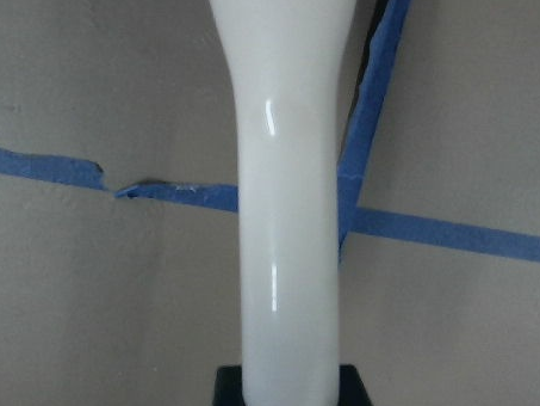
Q: depth check: the spot at (81,31) beyond the spot at (163,278)? True or false?
A: false
Q: distance from camera to the spot at (511,326)?
A: 219 mm
Q: Which is nearer to us in this shot, the spot at (391,296) or the spot at (296,176)?
A: the spot at (296,176)
Q: I want the one farther from the camera, the spot at (274,247) or the spot at (88,281).
A: the spot at (88,281)
Q: What is the direct line distance between the spot at (274,247) and the spot at (296,176)?
A: 17 mm
